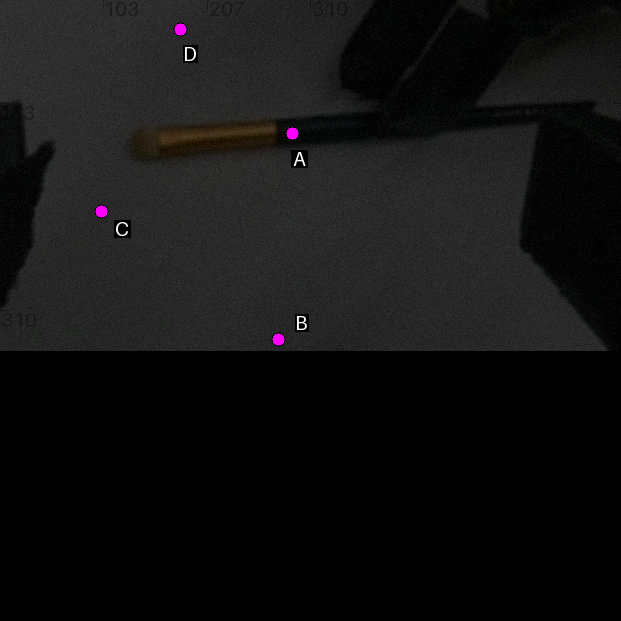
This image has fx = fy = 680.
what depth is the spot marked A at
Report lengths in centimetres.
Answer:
Around 20.8 cm.
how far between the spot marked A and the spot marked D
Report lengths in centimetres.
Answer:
6.2 cm
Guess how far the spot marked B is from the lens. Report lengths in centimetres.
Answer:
It's about 17.5 cm away.
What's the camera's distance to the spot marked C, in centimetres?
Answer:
18.7 cm, roughly.
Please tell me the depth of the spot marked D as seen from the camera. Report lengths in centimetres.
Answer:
Roughly 23.4 cm from the viewpoint.
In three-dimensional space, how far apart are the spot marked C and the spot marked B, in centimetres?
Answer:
It comes to 5.9 cm.
